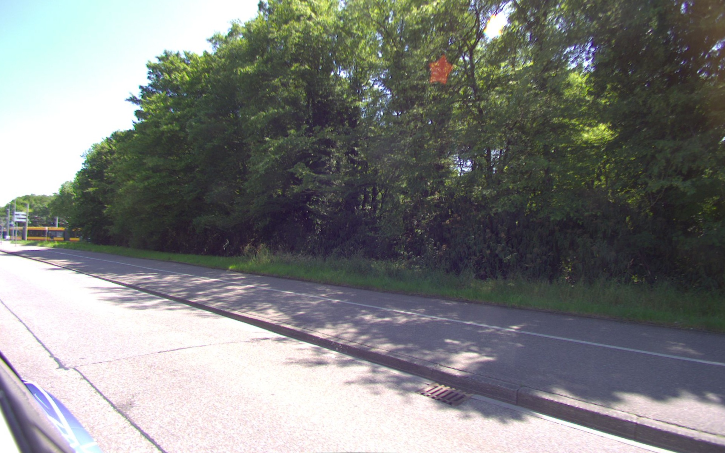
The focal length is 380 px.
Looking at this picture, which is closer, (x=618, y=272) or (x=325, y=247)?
(x=618, y=272)

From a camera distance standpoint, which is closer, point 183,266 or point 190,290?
point 190,290

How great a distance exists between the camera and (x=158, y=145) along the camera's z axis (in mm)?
26840

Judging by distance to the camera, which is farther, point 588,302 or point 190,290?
point 190,290

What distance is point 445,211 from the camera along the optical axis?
596 inches

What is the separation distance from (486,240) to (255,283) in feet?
25.2

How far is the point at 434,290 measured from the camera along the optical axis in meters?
10.0

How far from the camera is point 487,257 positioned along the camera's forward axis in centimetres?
1092

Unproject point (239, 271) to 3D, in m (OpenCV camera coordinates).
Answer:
(-4.82, 1.86, 15.50)

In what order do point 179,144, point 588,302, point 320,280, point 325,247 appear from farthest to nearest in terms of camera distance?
point 179,144, point 325,247, point 320,280, point 588,302

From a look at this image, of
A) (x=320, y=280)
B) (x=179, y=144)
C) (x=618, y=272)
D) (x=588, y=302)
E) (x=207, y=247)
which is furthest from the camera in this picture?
(x=207, y=247)

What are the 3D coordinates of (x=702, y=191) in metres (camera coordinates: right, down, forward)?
(7.16, -0.68, 7.80)

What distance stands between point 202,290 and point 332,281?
12.9 feet

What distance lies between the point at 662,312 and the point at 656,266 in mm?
3886

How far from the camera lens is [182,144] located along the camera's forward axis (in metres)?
26.7

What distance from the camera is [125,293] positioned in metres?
11.0

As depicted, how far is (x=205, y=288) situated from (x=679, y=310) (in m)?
11.6

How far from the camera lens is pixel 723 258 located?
922 cm

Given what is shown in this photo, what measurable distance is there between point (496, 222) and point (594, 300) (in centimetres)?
408

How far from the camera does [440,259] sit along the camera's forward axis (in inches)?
520

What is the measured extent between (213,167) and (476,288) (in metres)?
20.6

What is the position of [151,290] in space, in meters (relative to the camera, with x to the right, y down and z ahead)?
(-5.97, 1.84, 10.97)

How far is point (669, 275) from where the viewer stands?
10.3 meters
